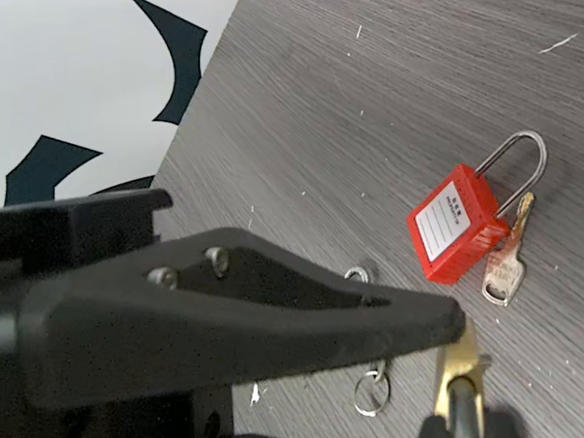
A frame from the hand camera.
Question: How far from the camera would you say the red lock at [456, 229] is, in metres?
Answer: 0.281 metres

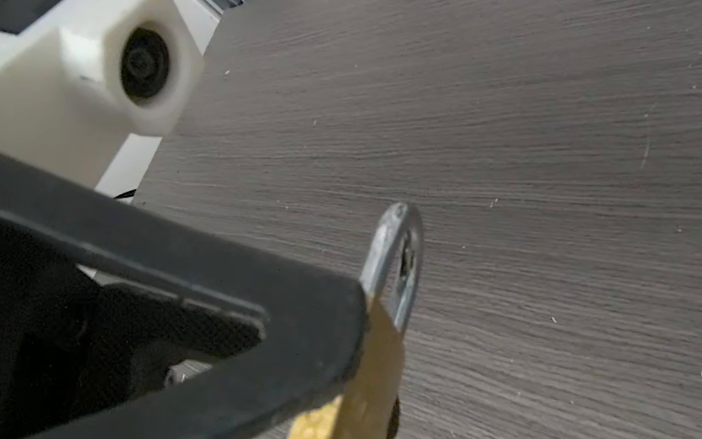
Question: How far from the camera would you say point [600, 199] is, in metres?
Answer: 0.268 metres

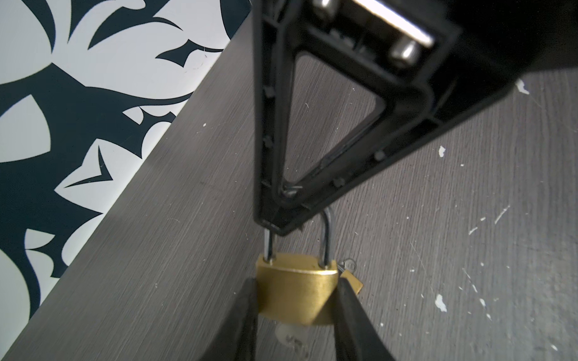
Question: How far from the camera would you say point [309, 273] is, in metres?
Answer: 0.088 metres

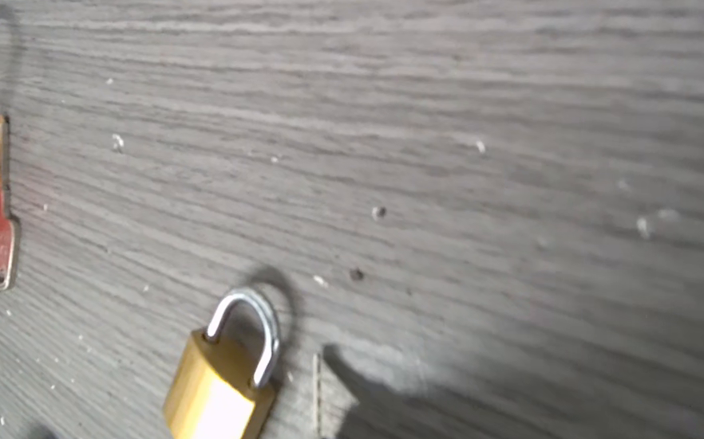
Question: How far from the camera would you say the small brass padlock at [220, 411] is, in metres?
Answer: 0.106 metres

